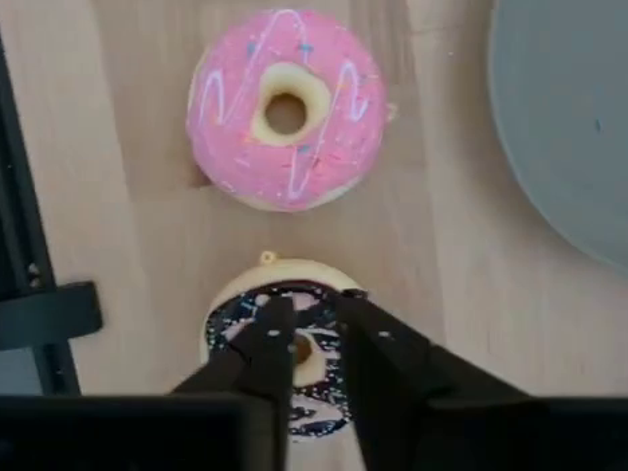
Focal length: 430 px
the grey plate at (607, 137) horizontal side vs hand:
Right.
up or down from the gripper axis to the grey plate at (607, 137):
Up.
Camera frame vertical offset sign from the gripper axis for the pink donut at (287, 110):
Up.
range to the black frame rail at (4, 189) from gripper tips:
17.1 cm.
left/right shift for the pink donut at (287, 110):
Left: 0.4 cm.
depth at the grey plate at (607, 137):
19.4 cm.
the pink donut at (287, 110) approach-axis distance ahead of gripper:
10.0 cm.
